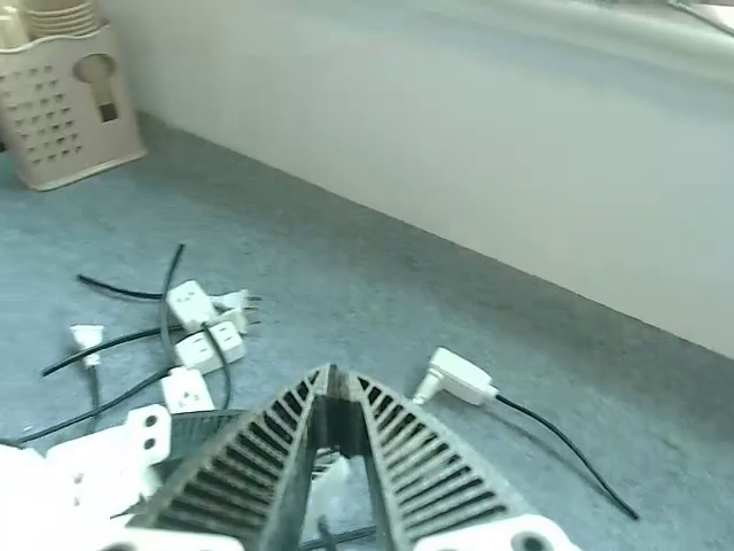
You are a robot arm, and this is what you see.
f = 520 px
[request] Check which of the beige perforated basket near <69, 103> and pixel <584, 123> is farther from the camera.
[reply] beige perforated basket near <69, 103>
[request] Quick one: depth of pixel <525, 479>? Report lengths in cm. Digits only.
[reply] 37.6
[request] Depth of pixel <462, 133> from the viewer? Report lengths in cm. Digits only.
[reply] 50.7
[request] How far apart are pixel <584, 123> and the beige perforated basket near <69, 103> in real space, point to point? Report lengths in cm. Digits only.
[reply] 51.8
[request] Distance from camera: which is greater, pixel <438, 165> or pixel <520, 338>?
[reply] pixel <438, 165>
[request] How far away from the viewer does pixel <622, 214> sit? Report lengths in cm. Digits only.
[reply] 47.7
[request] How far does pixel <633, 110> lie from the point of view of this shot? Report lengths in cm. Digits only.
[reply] 42.1
